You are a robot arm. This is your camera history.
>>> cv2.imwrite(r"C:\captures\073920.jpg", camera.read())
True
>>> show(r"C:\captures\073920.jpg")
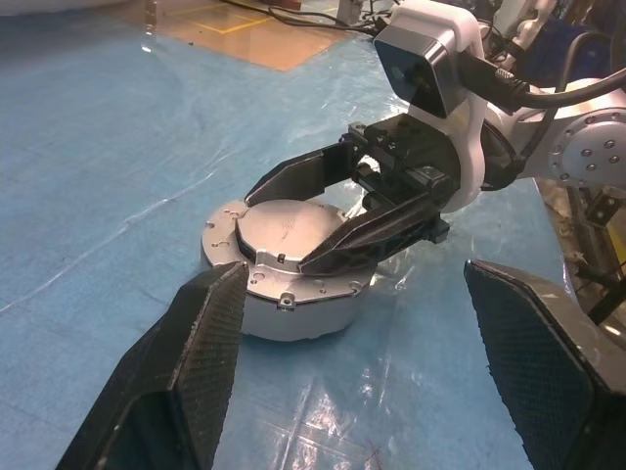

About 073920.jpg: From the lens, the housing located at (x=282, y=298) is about 17.1 centimeters away.
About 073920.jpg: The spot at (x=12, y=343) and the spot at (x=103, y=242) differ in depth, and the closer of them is the spot at (x=12, y=343).
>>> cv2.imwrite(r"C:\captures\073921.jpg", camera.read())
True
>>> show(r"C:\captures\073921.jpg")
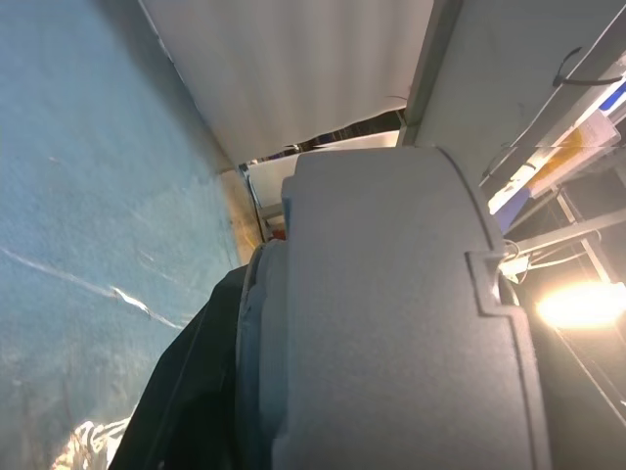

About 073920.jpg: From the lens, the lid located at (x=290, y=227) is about 20.0 centimeters away.
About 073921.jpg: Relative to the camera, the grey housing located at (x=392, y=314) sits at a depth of 6.0 centimeters.
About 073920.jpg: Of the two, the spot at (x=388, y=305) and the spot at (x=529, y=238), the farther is the spot at (x=529, y=238).
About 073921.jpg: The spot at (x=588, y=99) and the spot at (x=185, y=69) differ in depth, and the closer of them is the spot at (x=588, y=99).
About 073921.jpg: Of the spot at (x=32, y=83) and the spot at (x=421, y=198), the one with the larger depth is the spot at (x=32, y=83).
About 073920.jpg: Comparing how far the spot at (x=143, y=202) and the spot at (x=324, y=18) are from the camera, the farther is the spot at (x=324, y=18).
